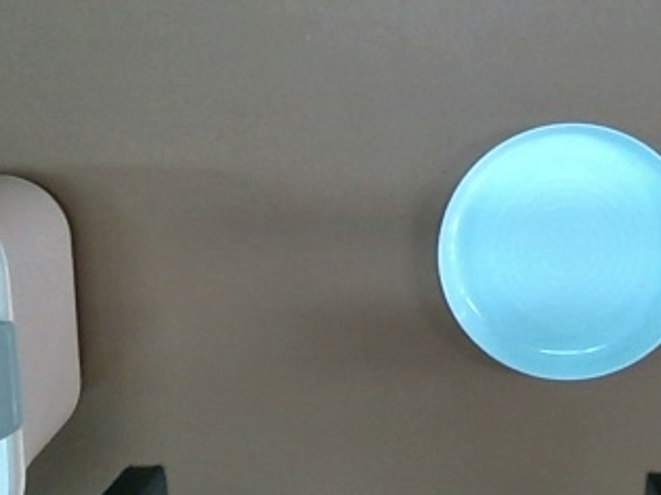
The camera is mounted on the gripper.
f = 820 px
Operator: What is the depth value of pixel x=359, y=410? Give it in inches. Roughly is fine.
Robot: ~24 in
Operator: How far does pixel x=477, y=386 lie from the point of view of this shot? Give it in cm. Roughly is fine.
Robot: ~60 cm
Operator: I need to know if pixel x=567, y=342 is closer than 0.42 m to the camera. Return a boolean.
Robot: false
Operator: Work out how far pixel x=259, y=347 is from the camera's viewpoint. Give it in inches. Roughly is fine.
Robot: ~24 in
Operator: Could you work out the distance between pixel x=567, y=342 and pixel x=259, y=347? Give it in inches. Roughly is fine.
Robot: ~9 in
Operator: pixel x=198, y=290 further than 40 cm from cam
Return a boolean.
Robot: true
